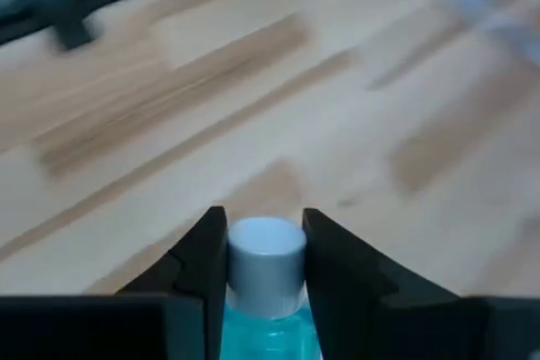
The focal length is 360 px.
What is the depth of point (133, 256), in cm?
20.2
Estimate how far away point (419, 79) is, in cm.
29.6
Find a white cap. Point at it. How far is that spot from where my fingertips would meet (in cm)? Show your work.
Where the fingertips would meet: pixel (264, 221), depth: about 10.9 cm
White cap: pixel (266, 238), depth: about 8.9 cm
Ahead = object depth - fingertip depth = 8.9 - 10.9 = -2.0 cm
Right of the fingertips: about -0.2 cm
Down from the fingertips: about 0.1 cm
Straight-line distance = sqrt(ahead^2 + right^2 + down^2) = sqrt((-2.0)^2 + (-0.2)^2 + 0.1^2) = 2.0 cm
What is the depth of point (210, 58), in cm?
23.4
